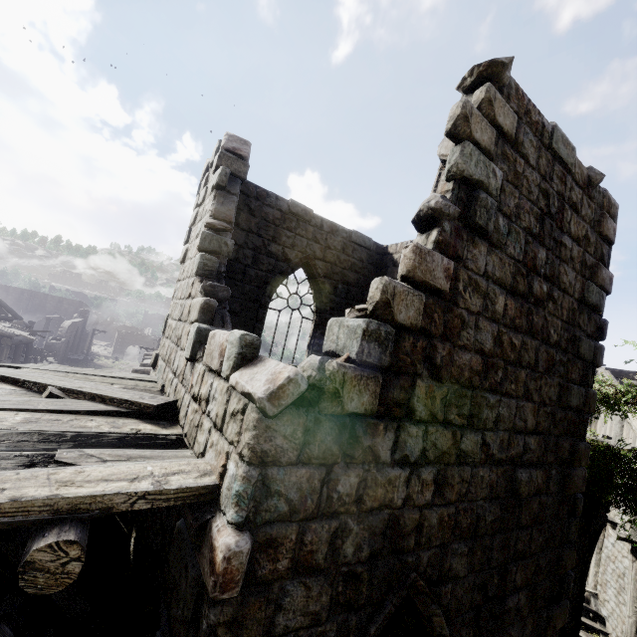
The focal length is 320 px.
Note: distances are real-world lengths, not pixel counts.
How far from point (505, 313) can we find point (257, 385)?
3.15 m

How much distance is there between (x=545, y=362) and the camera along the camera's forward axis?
14.6ft

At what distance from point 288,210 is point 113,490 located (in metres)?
7.44

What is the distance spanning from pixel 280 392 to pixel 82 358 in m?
49.2

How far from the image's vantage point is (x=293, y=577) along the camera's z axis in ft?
7.90

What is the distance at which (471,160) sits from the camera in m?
3.26

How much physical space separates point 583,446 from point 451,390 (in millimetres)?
3602

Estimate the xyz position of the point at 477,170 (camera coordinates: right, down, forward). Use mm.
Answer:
(1660, -1545, 3330)

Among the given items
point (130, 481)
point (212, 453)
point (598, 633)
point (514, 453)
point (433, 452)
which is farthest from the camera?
point (598, 633)

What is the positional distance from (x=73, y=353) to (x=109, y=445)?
167 feet

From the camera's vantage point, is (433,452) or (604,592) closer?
(433,452)

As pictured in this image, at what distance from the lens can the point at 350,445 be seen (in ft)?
8.72

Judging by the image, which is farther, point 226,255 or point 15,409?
point 226,255

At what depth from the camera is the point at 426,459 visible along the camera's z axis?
3.18 metres

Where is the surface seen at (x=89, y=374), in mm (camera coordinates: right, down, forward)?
(-4083, 1001, 5668)

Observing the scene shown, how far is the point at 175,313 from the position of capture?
20.9 ft

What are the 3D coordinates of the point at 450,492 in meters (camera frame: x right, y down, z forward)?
(1.41, 1.85, 3.40)

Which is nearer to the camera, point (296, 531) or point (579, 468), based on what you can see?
point (296, 531)

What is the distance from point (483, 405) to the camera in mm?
3672

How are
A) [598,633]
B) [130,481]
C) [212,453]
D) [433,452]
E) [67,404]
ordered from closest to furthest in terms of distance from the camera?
[130,481] → [212,453] → [433,452] → [67,404] → [598,633]

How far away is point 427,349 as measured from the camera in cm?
313

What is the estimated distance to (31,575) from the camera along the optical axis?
68.1 inches

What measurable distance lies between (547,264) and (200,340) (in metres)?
4.80
